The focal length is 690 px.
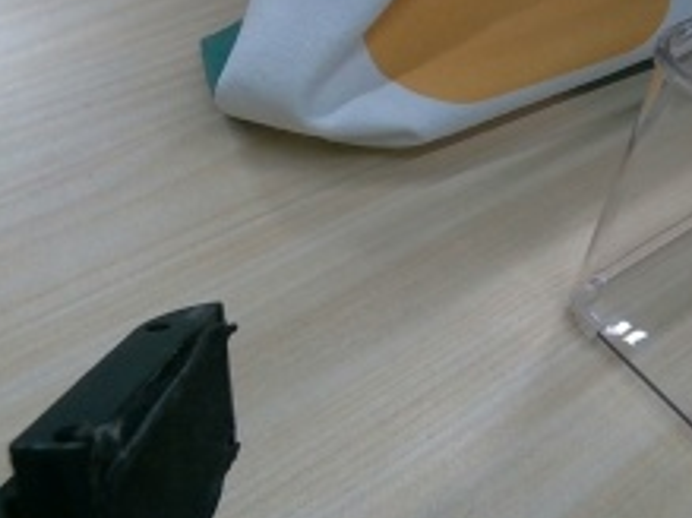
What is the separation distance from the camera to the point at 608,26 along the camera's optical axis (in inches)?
8.54

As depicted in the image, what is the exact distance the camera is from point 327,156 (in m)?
0.223

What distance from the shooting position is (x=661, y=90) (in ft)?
0.401

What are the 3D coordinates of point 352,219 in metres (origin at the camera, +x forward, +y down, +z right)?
(0.204, -0.011, 0.002)

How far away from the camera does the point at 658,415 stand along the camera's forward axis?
0.159 m

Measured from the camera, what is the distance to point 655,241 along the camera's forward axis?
0.144 meters

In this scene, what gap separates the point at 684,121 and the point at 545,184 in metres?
0.091

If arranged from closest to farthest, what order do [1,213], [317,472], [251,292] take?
[317,472]
[251,292]
[1,213]

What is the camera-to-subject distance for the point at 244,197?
212 mm

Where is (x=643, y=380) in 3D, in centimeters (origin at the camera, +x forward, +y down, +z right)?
(16.5, 3.1, 7.5)

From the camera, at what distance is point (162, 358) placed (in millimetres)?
82

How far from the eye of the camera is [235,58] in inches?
7.62

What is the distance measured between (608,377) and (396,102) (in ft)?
0.311

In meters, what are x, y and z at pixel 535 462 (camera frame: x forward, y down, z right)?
(0.152, 0.047, 0.044)

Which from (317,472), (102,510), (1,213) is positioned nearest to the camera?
(102,510)

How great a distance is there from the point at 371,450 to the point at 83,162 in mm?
130

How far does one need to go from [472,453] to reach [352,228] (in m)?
0.076

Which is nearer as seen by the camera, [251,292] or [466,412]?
[466,412]

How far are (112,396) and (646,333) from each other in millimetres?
131

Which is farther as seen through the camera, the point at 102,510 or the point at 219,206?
the point at 219,206

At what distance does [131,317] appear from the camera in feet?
0.602

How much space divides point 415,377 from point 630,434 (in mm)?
54

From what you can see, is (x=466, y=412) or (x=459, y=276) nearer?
(x=466, y=412)
